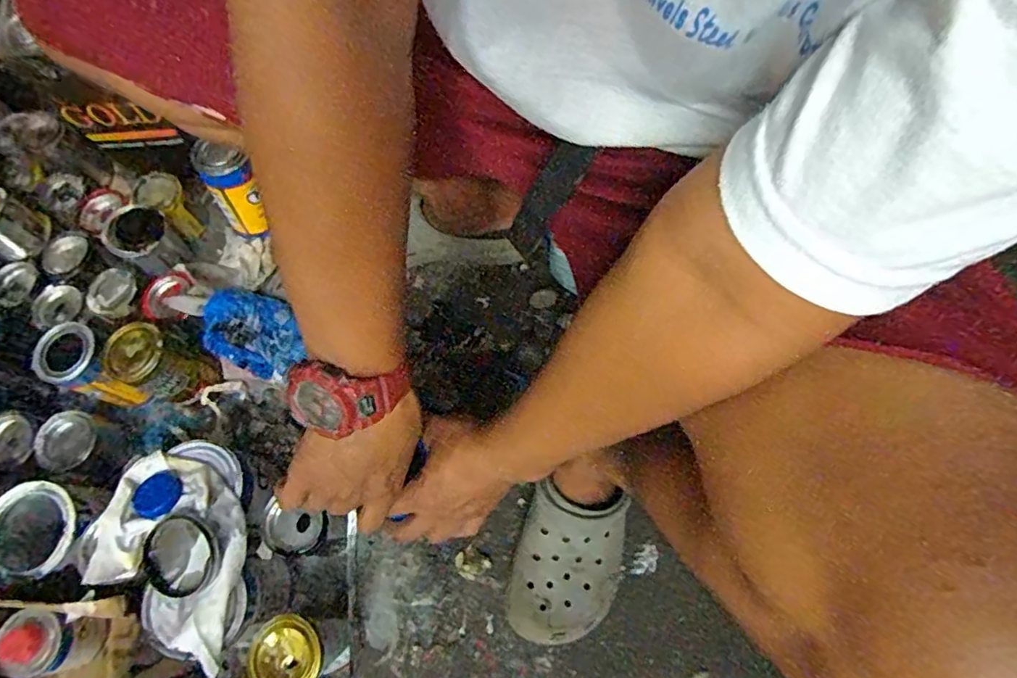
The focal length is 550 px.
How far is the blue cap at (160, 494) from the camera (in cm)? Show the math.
Edges: (135, 513), (180, 478)
Actual size ~ 5.9 cm
Size in pixels = sqrt((180 - 135)**2 + (513 - 478)**2) = 57 px
Depth = focal length * actual size / size in pixels = 550 * 5.9 / 57 = 56.9 cm
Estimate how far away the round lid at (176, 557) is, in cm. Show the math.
Edges: (181, 515), (181, 598)
Actual size ~ 8.2 cm
Size in pixels = 598 - 515 = 83 px
Depth = focal length * actual size / size in pixels = 550 * 8.2 / 83 = 54.3 cm
